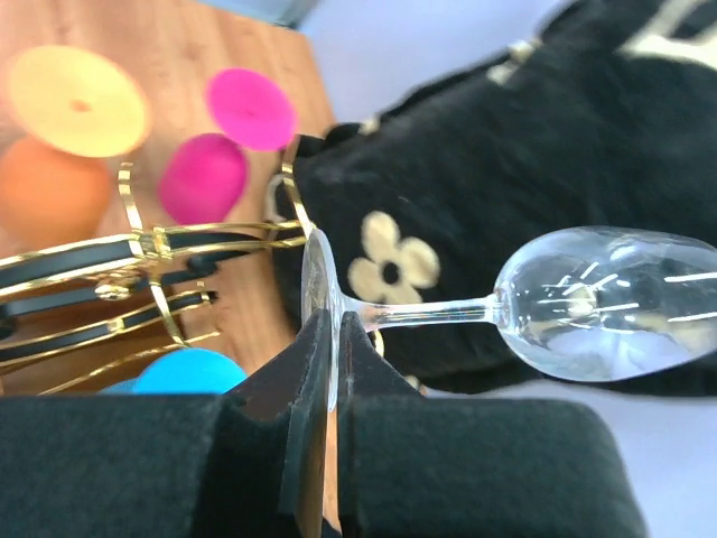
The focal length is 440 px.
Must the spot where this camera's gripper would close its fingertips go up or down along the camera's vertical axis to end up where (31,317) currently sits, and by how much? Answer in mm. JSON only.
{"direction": "down", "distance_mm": 32}

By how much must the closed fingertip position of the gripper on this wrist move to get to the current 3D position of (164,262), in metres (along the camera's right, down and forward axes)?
(-0.104, -0.021, 0.103)

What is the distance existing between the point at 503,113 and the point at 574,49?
7.1 cm

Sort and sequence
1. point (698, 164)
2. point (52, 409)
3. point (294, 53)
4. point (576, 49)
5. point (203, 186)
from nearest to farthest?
point (52, 409) → point (698, 164) → point (576, 49) → point (203, 186) → point (294, 53)

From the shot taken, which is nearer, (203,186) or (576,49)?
(576,49)

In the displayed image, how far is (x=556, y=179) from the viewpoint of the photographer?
33.8 cm

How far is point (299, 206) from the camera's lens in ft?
1.178

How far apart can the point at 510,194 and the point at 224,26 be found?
0.623 metres

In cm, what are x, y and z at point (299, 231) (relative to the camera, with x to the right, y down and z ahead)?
(-4.4, -2.7, 34.7)

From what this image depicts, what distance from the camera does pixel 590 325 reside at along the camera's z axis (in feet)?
0.607

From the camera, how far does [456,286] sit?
404 millimetres

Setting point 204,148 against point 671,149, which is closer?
point 671,149

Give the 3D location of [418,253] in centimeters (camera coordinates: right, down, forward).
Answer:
(6.0, -1.2, 41.5)

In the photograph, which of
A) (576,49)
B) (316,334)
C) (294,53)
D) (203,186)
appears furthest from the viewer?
(294,53)

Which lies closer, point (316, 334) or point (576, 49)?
point (316, 334)

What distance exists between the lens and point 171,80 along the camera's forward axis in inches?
24.95

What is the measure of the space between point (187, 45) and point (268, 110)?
42.6 centimetres

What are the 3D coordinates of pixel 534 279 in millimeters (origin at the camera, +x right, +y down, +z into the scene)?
(78, 6, 188)

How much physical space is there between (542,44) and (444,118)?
0.107 m

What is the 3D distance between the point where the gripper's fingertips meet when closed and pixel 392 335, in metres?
0.335

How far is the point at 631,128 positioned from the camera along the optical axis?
0.310 meters

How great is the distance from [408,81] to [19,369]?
67.0 centimetres

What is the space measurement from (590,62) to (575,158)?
79 millimetres

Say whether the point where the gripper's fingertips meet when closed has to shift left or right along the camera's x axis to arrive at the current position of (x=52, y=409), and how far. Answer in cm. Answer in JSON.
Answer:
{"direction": "left", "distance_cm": 1.7}

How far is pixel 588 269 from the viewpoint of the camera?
7.26 inches

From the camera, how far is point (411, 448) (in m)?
0.032

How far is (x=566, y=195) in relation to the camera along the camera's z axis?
334 millimetres
